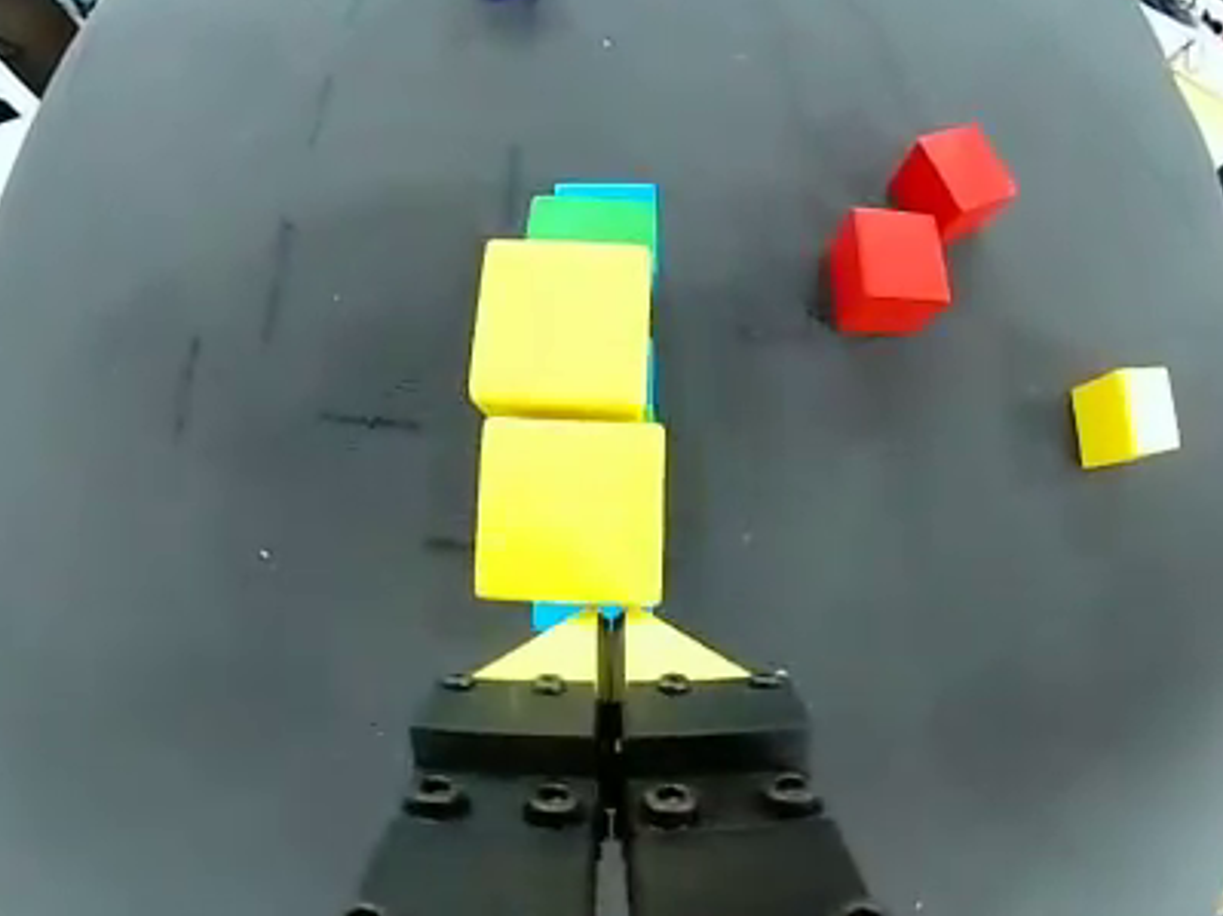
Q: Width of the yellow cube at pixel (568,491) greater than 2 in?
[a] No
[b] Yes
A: a
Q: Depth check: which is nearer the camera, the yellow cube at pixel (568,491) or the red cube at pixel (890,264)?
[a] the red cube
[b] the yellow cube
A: b
